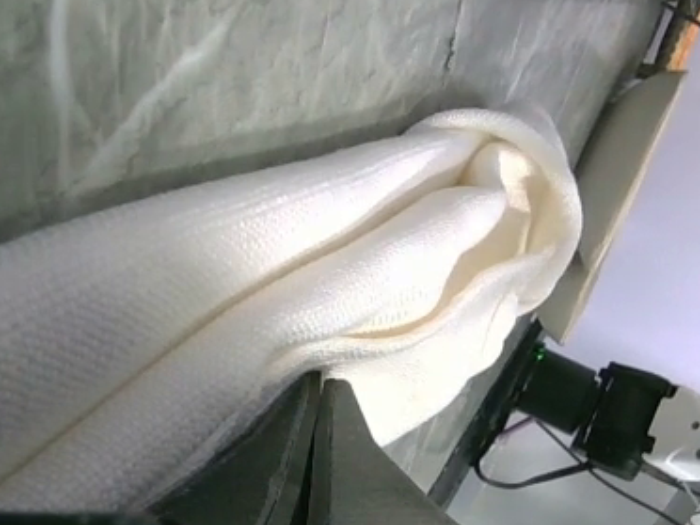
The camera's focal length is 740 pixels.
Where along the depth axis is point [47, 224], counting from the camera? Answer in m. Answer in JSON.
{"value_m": 0.076}
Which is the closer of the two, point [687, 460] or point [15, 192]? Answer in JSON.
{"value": "point [15, 192]"}
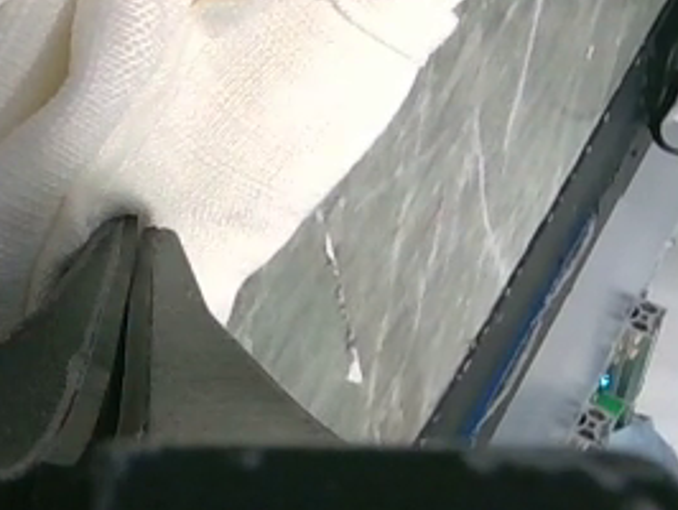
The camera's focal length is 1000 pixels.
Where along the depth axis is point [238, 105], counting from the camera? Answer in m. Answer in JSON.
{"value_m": 0.143}
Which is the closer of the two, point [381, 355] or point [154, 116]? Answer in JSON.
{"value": "point [154, 116]"}
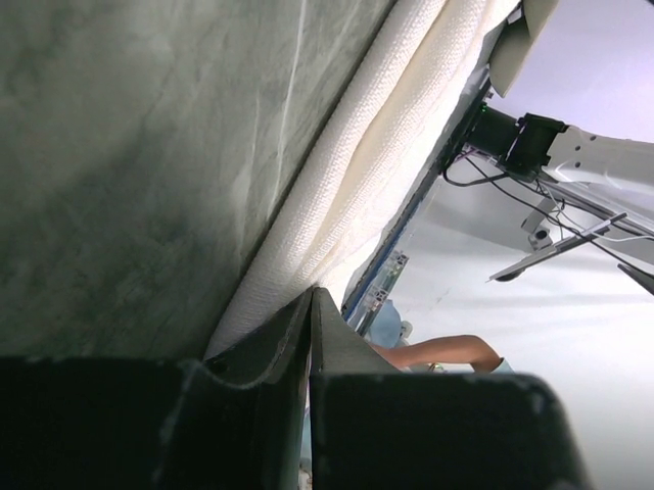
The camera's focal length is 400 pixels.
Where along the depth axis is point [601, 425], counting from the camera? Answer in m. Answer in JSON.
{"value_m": 1.707}
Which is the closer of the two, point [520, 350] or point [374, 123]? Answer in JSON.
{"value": "point [374, 123]"}
